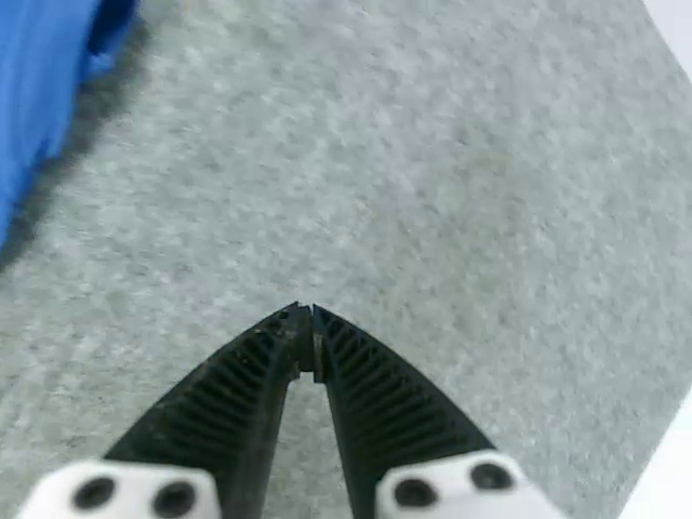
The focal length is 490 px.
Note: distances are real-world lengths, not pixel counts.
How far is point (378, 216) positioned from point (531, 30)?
12.7 centimetres

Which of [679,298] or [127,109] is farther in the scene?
[679,298]

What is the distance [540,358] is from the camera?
0.304 m

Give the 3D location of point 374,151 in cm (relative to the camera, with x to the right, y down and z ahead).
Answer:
(1.6, -4.8, 23.1)

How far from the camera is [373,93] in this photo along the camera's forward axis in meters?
0.226

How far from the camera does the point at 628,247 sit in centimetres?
31.6

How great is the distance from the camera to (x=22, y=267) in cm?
18.3

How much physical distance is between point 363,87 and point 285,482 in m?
0.195

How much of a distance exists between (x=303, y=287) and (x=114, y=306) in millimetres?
80

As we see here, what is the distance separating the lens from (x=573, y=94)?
273mm

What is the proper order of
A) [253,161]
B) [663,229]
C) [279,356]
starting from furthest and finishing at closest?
[663,229], [253,161], [279,356]

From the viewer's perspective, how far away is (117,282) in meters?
0.197

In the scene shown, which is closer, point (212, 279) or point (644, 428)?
point (212, 279)

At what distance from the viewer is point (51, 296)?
0.618 feet

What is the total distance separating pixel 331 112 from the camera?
220mm

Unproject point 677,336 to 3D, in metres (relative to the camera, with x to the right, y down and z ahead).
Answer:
(0.244, 0.061, 0.355)

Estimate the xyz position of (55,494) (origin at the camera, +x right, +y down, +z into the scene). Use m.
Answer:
(-0.041, 0.035, 0.070)

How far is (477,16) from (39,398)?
0.843 feet

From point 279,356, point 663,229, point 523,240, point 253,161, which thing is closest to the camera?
point 279,356

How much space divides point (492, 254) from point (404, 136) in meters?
0.086

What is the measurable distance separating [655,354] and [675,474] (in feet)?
0.313

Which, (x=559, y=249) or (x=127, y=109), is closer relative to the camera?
(x=127, y=109)

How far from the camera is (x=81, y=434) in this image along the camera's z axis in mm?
201
